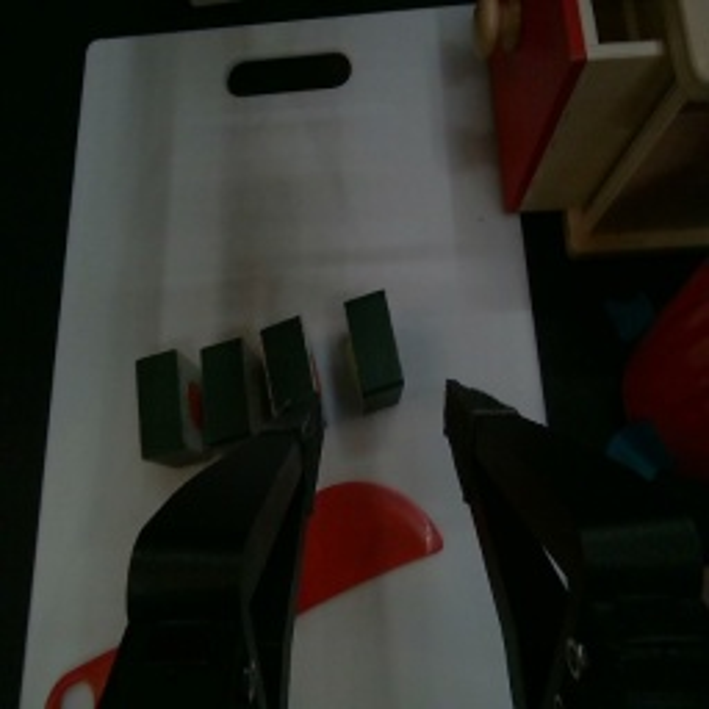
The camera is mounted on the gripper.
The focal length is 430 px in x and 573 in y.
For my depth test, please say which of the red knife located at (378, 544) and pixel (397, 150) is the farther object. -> Pixel (397, 150).
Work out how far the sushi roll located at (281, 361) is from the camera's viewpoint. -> 20.1 cm.
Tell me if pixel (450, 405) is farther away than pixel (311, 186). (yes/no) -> No.
